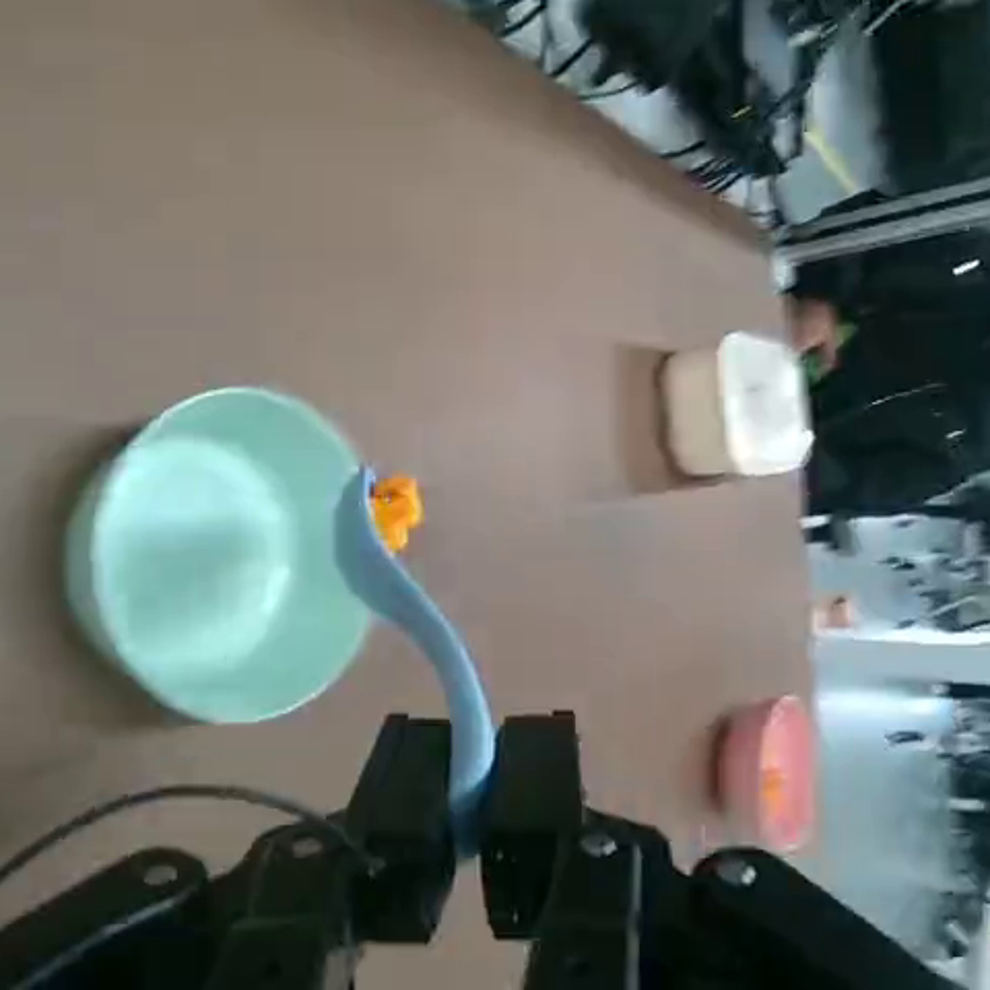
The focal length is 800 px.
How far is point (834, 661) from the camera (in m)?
2.631
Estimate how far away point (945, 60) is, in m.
3.571
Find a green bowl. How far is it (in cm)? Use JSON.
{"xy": [217, 551], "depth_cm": 32.3}
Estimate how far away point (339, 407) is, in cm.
38.5
